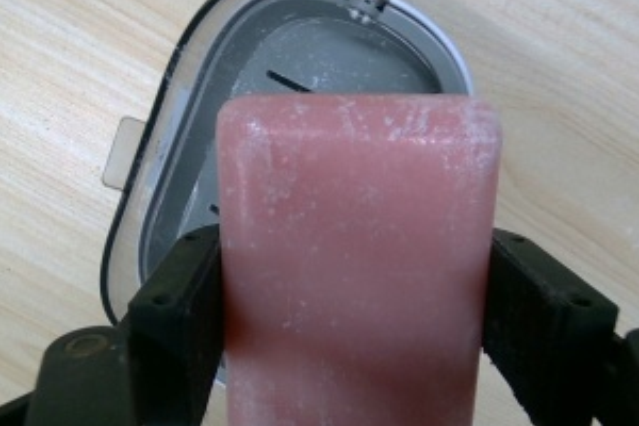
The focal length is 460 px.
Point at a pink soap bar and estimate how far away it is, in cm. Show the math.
Position in the image: (358, 171)
Edges: (224, 279), (484, 279)
Apparent size = 484 - 224 = 260 px
Physical size ~ 4.5 cm
Depth = focal length * physical size / apparent size = 460 * 4.5 / 260 = 8.0 cm
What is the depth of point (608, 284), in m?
0.183
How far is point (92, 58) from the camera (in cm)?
18.1
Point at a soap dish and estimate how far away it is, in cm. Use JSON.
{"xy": [290, 33], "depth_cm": 14.6}
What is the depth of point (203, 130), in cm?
15.2
